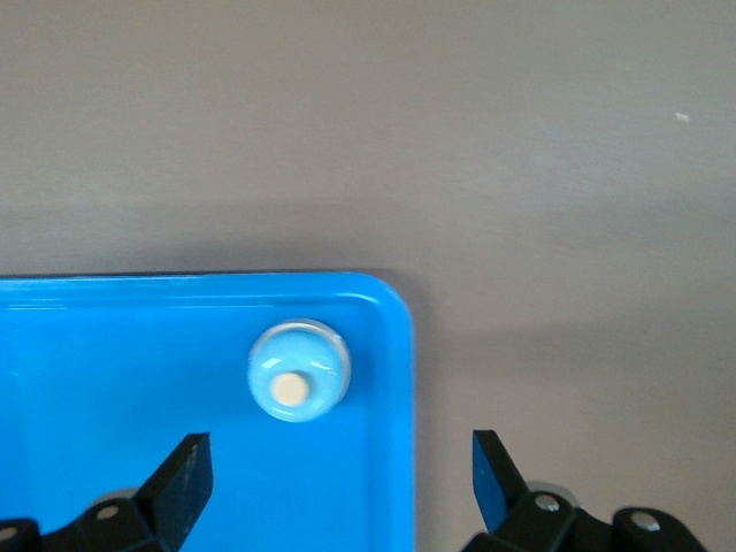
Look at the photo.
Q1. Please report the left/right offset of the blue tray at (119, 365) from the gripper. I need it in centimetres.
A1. 16.1 left

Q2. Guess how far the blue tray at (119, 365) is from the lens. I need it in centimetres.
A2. 30.3

